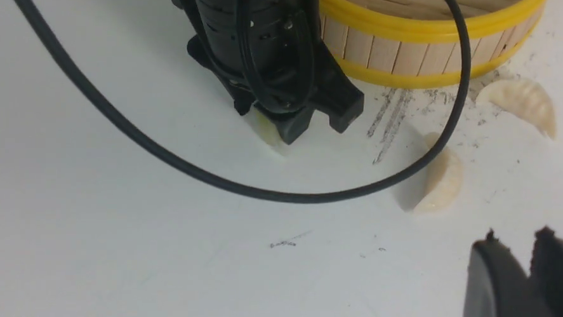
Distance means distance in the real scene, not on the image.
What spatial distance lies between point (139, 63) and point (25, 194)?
0.418 feet

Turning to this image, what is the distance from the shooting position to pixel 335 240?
0.38 m

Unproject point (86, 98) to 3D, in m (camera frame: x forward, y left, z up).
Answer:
(0.425, 0.143, 0.044)

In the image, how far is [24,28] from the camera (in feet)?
1.52

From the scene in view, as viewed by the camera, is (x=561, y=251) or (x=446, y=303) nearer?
(x=561, y=251)

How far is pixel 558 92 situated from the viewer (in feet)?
1.41

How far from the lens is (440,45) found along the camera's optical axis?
0.39 meters

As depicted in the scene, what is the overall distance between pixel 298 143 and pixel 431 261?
0.12 metres

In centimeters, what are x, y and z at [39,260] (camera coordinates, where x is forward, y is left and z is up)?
(37.2, 15.3, -6.5)

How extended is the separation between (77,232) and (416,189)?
227mm

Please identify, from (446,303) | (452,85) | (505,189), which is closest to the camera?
(446,303)

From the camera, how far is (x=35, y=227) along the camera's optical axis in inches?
15.06

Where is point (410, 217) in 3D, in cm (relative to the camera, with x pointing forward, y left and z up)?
(38.4, -8.6, -3.9)

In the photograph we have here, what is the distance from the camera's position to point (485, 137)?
1.353ft

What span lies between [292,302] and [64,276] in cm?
14.4

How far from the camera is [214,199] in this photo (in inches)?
15.39

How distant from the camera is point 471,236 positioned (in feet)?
1.24

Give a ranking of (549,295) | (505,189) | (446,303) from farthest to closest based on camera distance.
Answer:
(505,189), (446,303), (549,295)

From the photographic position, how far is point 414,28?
37.6cm

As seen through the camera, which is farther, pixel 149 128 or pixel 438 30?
pixel 149 128

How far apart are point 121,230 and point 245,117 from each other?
0.12m

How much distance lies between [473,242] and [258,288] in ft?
0.47

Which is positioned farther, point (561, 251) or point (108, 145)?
point (108, 145)
